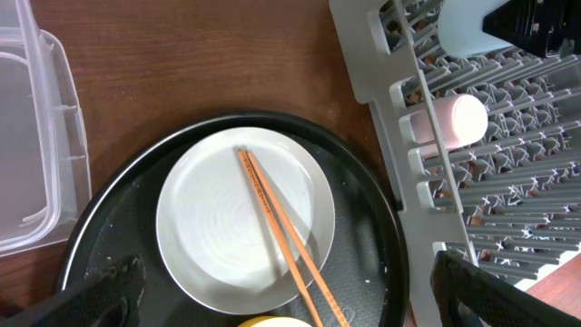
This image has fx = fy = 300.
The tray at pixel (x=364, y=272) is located 302 millimeters from the end effector's fingertips.
